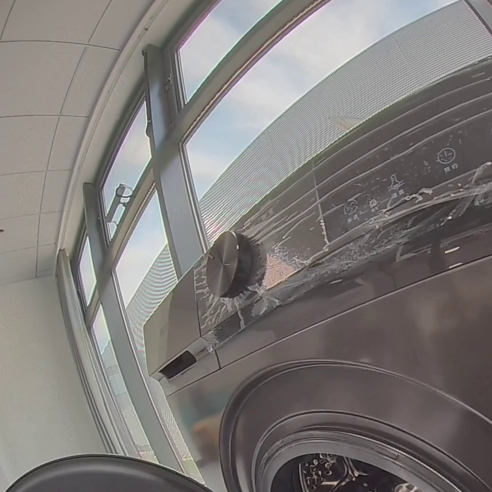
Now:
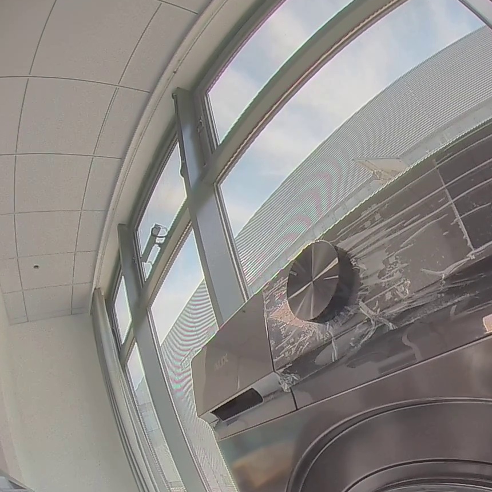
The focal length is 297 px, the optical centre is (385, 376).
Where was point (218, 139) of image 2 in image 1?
[186, 98]
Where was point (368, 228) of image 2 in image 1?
[264, 220]
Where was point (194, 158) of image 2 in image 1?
[160, 117]
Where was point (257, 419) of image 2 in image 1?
[193, 377]
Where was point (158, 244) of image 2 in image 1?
[123, 204]
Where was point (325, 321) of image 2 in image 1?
[232, 297]
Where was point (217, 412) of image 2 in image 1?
[163, 371]
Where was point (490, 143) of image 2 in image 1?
[351, 150]
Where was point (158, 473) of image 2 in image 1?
[126, 438]
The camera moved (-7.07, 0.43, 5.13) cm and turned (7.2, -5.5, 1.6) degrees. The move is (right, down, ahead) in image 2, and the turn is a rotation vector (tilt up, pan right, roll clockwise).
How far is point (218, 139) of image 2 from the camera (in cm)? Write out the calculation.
Same point in image 1: (186, 98)
Lens distortion: too large to triangulate
Depth ≈ 130.2 cm
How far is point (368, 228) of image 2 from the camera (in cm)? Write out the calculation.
Same point in image 1: (264, 220)
Lens distortion: too large to triangulate
Depth ≈ 19.2 cm
